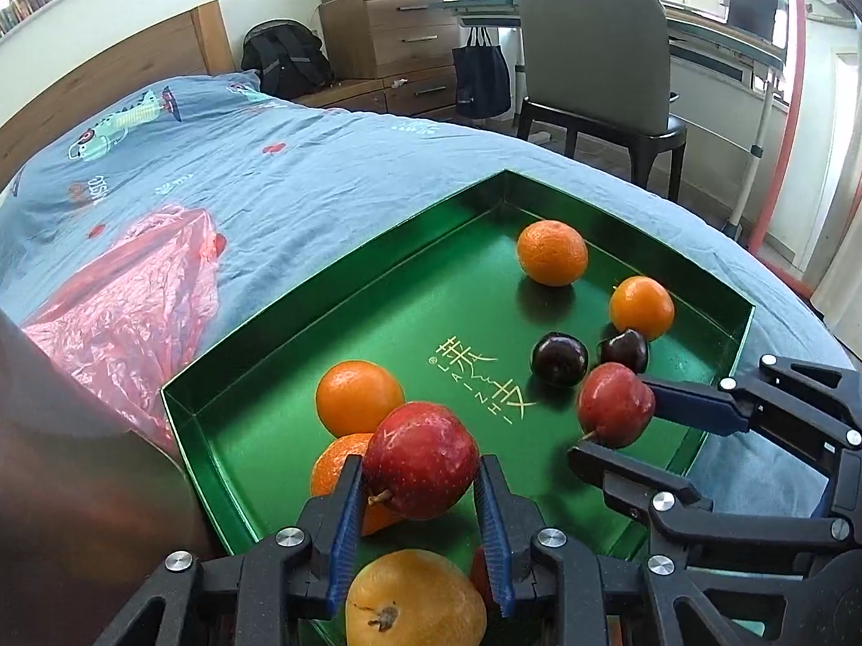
- true width of the red apple: 32 mm
- straight-line distance the green tray located at x=318, y=330 to the red apple located at x=421, y=459: 153 mm
- depth at the green tray: 231 mm
